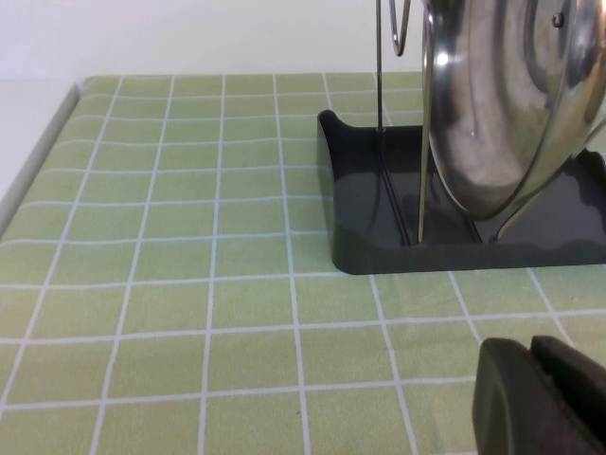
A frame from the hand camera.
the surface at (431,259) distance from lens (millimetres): 379
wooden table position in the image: No wooden table in view.
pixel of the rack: (379,218)
